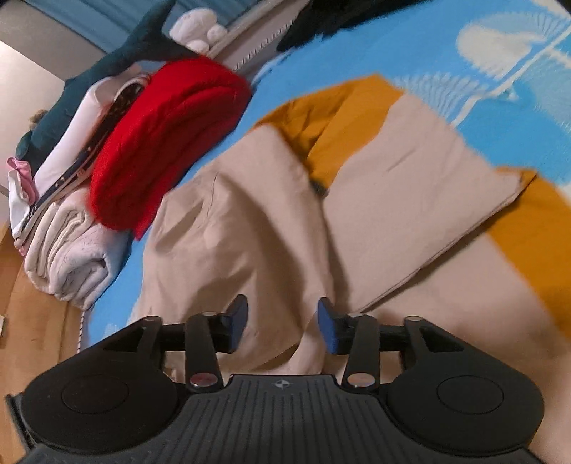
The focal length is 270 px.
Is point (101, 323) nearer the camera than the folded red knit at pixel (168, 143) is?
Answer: No.
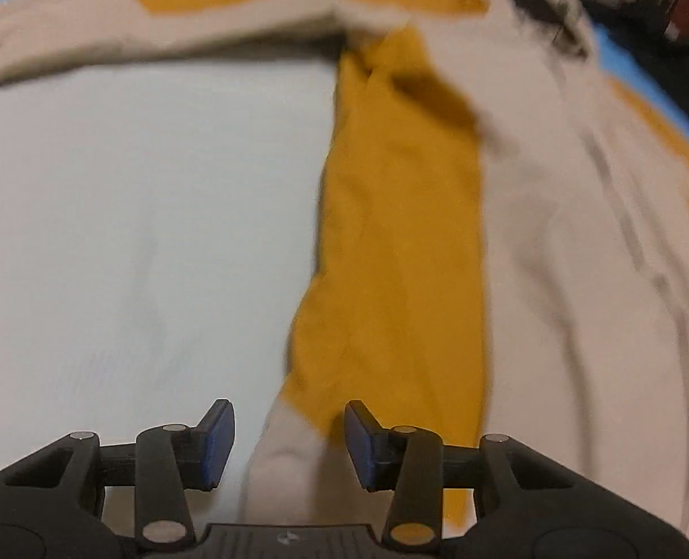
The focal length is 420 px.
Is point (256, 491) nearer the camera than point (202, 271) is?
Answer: Yes.
